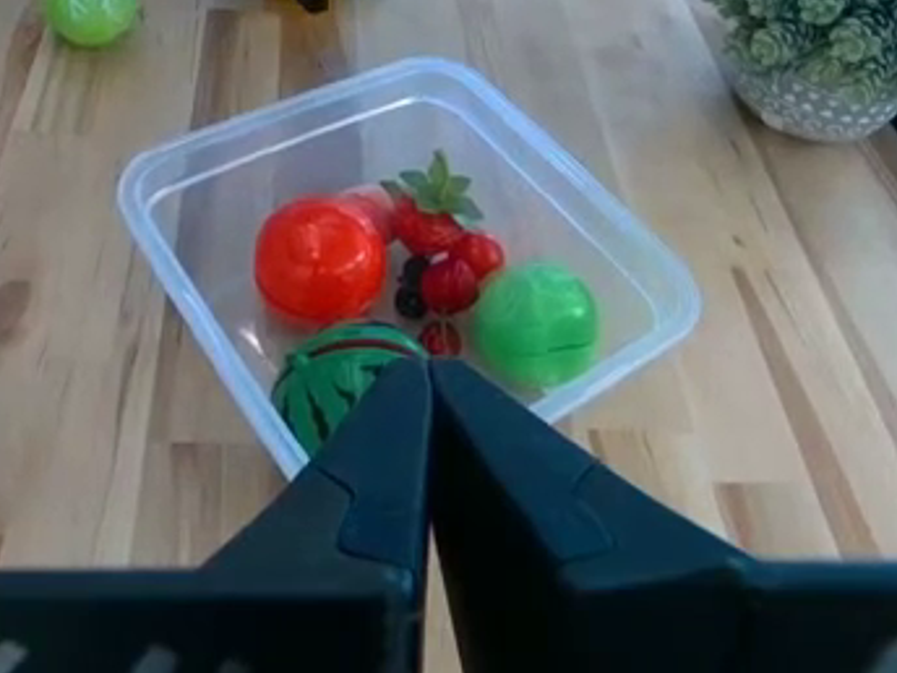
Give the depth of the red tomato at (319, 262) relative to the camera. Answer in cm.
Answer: 35 cm
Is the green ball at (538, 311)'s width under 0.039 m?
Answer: no
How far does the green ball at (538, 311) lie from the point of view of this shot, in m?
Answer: 0.34 m
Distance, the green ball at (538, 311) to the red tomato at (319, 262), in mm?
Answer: 91 mm
